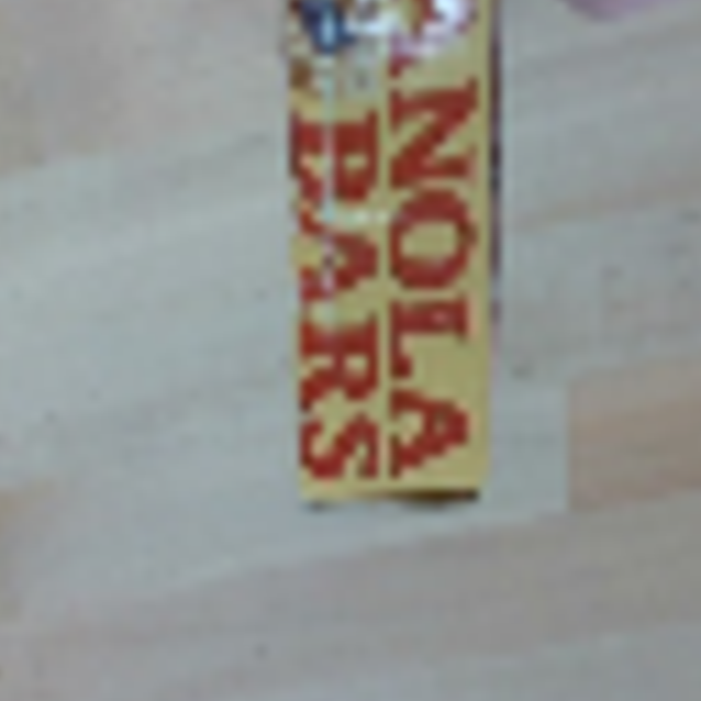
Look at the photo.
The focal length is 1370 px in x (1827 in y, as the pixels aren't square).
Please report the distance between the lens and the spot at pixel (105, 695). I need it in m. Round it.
About 0.41 m

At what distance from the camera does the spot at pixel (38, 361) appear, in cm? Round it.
About 36 cm

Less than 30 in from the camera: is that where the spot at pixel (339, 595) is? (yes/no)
Yes

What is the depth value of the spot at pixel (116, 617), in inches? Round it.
About 16 in

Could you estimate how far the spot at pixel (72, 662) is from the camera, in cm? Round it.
About 40 cm

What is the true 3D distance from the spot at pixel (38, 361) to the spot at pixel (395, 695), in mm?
About 132 mm

